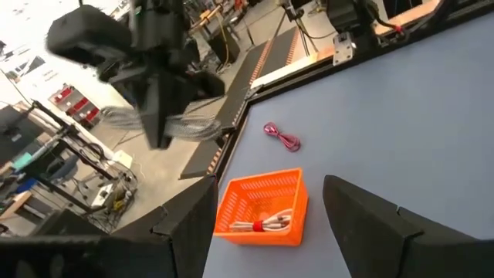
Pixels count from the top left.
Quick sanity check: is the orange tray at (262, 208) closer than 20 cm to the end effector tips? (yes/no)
no
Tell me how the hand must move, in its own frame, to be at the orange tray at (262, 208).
right 1.4 cm; down 22.2 cm; forward 30.2 cm
